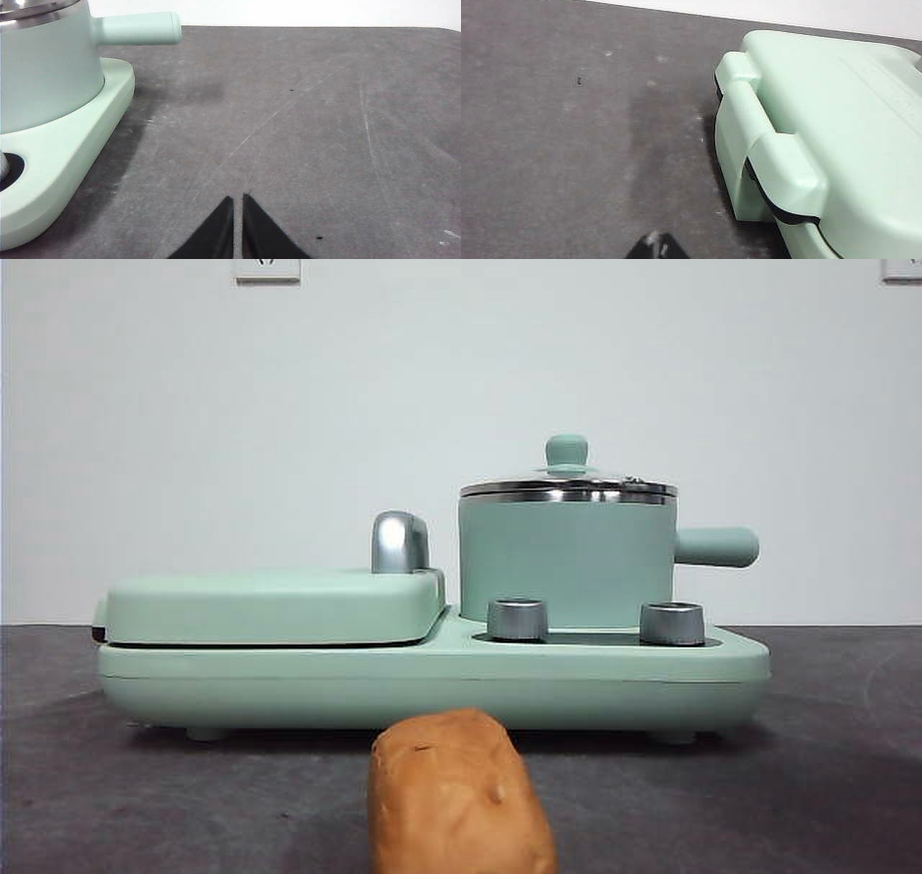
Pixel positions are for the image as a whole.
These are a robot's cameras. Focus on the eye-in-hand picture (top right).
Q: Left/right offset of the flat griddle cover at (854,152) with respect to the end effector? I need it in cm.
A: right: 10.4 cm
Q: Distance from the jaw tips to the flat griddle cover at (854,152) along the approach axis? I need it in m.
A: 0.113 m
